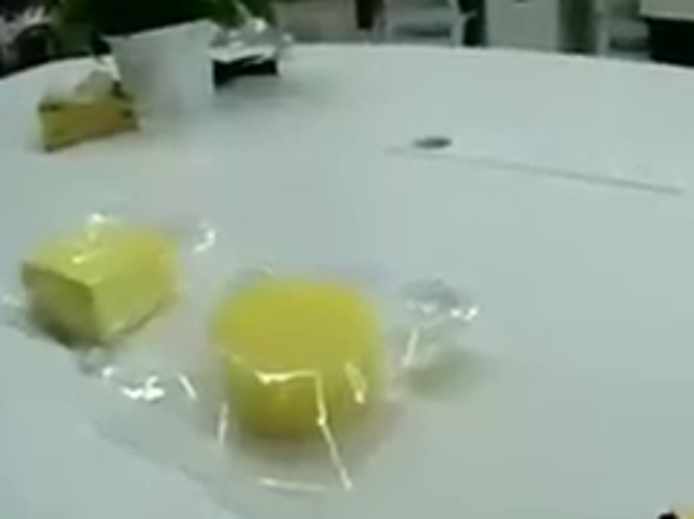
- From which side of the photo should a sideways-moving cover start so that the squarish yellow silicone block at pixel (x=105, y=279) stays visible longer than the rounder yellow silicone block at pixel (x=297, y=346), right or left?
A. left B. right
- B. right
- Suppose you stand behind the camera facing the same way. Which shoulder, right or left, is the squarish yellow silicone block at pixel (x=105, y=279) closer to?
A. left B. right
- A. left
